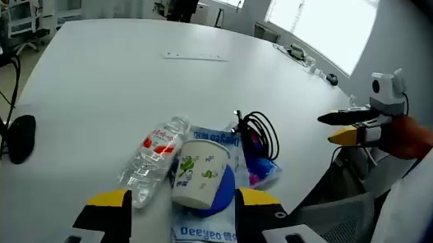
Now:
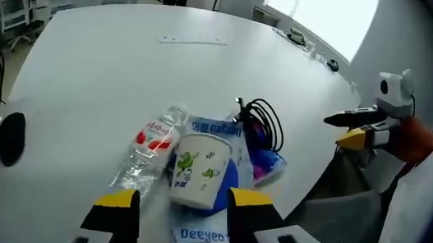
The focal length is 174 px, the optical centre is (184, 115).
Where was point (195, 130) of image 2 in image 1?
[196, 138]
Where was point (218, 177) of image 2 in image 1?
[217, 179]
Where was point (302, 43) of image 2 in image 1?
[302, 58]
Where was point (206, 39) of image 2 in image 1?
[208, 56]
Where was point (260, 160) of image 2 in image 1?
[256, 167]
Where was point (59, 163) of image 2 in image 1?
[68, 164]
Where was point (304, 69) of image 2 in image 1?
[303, 84]
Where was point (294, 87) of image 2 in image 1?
[292, 101]
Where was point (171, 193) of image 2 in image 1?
[173, 193]
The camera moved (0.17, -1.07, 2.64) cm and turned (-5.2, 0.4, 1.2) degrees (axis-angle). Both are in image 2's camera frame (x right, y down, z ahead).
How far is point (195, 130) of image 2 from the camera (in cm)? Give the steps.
In image 1: (196, 138)
Lens distortion: small
With the camera's turn undone = (196, 138) rotated by (5.2, -0.4, -1.2) degrees = (195, 122)
Shift in y = 122 - 130 = -8 px, too small to triangulate
Depth by eye ~ 29.0 cm
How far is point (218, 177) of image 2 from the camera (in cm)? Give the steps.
In image 1: (217, 179)
Lens distortion: too large to triangulate
Depth by eye ~ 18.3 cm
